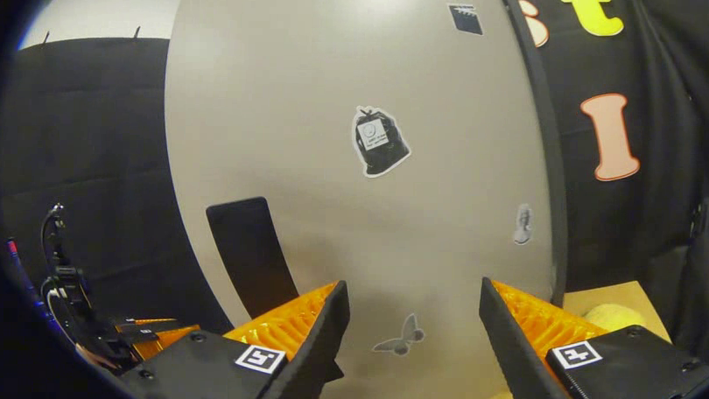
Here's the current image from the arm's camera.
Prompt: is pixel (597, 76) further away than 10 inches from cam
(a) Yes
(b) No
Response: a

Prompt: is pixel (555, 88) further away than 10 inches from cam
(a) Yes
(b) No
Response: a

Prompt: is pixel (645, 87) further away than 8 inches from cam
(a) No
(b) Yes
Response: b

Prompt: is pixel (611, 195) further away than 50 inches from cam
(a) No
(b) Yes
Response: a

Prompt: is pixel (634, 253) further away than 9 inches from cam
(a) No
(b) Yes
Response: b

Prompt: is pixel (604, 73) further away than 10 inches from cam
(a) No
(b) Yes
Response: b

